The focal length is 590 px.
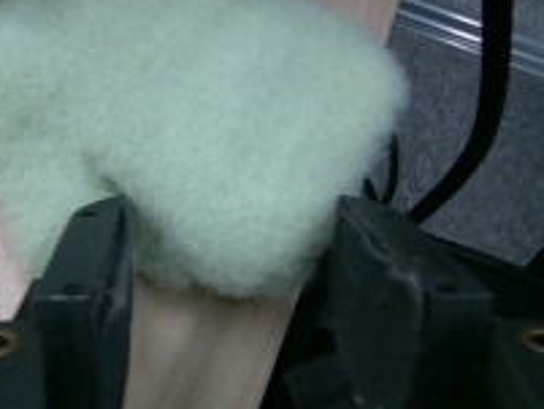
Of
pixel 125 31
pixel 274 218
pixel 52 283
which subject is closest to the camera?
pixel 52 283

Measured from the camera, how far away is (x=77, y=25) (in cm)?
11.1

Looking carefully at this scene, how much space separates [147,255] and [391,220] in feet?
0.133

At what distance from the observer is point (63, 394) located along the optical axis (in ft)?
0.200

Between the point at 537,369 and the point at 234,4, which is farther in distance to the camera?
the point at 234,4

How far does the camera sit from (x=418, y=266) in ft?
0.248

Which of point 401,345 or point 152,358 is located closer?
point 401,345

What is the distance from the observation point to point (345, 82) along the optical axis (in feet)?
0.344

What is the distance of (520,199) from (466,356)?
0.941 meters

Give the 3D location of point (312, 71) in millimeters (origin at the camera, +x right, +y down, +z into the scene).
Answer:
(7, -23, 105)

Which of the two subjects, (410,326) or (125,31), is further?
(125,31)

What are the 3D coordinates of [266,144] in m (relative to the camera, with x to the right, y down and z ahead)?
(-0.001, -0.010, 0.096)

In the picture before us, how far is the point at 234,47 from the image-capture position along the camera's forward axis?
110 mm

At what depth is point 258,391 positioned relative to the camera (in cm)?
11.0

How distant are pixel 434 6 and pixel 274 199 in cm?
111.6

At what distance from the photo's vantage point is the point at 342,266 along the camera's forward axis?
91 mm

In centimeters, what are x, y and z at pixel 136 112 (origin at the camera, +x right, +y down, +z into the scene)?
(-2.5, -1.7, 10.5)

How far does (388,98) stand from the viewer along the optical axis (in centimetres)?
10.7

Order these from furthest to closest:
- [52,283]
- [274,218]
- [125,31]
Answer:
[125,31] → [274,218] → [52,283]

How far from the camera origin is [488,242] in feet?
2.940

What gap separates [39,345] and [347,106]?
0.066 m

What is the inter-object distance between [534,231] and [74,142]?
36.40 inches
